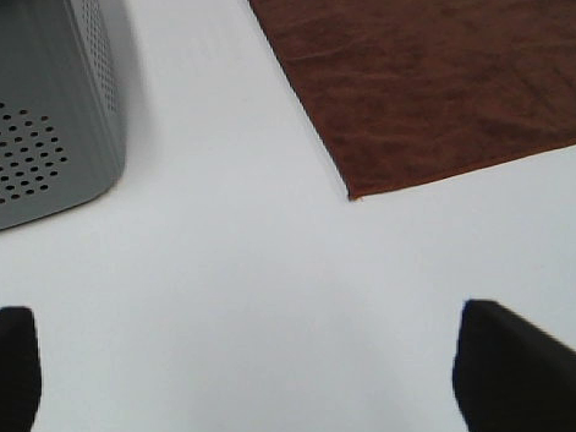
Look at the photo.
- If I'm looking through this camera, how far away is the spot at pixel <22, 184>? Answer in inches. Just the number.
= 16.7
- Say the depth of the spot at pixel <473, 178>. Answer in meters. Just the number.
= 0.482
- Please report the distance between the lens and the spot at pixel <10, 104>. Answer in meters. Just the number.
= 0.366
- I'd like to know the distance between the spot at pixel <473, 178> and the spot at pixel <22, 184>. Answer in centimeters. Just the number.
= 34.0
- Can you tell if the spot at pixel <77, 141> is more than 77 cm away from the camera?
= No.
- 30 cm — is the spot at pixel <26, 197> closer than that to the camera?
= No.
